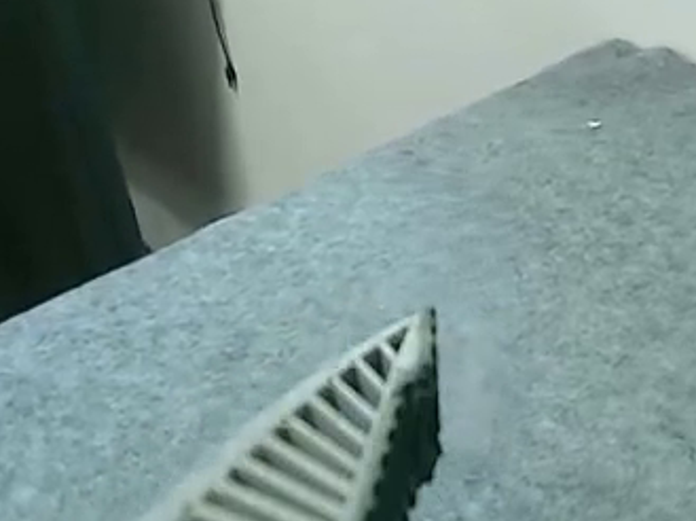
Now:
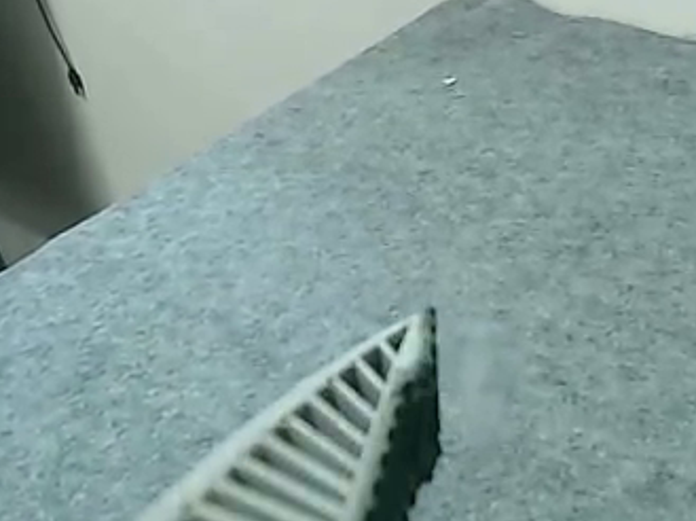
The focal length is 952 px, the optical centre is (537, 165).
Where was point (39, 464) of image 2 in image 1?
[181, 431]
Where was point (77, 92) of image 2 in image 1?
[231, 87]
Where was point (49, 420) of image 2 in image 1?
[195, 392]
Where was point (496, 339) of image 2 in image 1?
[618, 383]
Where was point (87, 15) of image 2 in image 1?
[254, 19]
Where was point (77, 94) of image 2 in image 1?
[230, 89]
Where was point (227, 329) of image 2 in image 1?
[364, 332]
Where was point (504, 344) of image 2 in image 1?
[626, 388]
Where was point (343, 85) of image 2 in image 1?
[491, 116]
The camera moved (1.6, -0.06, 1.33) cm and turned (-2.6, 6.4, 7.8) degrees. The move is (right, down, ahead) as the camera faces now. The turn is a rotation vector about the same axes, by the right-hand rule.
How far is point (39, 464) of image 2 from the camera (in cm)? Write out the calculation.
Match in image 1: (181, 431)
Lens distortion: small
With the camera's turn undone = (181, 431) rotated by (2.6, -6.4, -7.8) degrees = (99, 451)
Parallax in x = 99 - 39 = 60 px
Pixels from centre = 99 - 537 = -438 px
Depth = (focal length * move right - pixels from centre * move ahead) / parallax = (952 * 1.6 - (-438) * 1.33) / 60 = (1523.2 - (-582.54)) / 60 = 2105.74 / 60 = 35.1 cm
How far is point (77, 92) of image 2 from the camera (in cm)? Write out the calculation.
Match in image 1: (231, 87)
Lens distortion: small
With the camera's turn undone = (231, 87) rotated by (2.6, -6.4, -7.8) degrees = (96, 91)
Parallax in x = 96 - 77 = 19 px
Pixels from centre = 96 - 537 = -441 px
Depth = (focal length * move right - pixels from centre * move ahead) / parallax = (952 * 1.6 - (-441) * 1.33) / 19 = (1523.2 - (-586.53)) / 19 = 2109.73 / 19 = 111.0 cm
